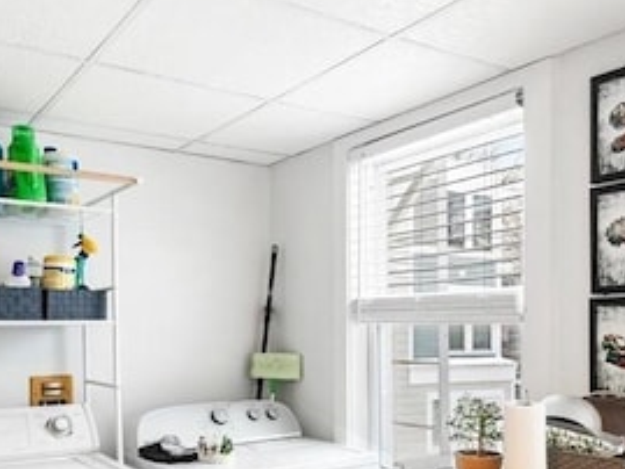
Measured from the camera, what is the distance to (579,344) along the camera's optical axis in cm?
206

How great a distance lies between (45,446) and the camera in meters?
2.58

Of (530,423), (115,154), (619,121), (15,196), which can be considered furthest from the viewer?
(115,154)

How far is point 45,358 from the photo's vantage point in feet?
9.13

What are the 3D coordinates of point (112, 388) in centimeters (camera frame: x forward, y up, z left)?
(282, -61, 78)

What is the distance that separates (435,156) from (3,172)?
1517mm

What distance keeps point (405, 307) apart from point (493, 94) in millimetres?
814

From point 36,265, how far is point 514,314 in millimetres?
1763

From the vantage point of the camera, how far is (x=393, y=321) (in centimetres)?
277

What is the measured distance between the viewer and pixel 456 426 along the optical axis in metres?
2.33

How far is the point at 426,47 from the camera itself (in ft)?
6.97

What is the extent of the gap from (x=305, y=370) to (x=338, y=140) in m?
0.98

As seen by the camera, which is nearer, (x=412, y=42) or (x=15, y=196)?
(x=412, y=42)

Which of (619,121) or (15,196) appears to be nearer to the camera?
(619,121)

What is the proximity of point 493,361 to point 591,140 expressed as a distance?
849 millimetres

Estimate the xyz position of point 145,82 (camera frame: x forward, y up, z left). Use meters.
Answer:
(2.37, 0.47, 0.53)

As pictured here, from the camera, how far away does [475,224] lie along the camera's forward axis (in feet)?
8.32

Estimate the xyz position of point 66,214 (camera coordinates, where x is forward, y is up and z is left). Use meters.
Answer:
(2.85, 0.07, 0.95)

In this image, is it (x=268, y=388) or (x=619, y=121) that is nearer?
(x=619, y=121)

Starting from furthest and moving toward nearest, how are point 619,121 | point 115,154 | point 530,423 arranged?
point 115,154, point 619,121, point 530,423

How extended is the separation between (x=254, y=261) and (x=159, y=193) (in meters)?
0.54

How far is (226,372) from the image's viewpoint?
3272 mm

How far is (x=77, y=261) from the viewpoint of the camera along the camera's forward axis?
2.70 metres
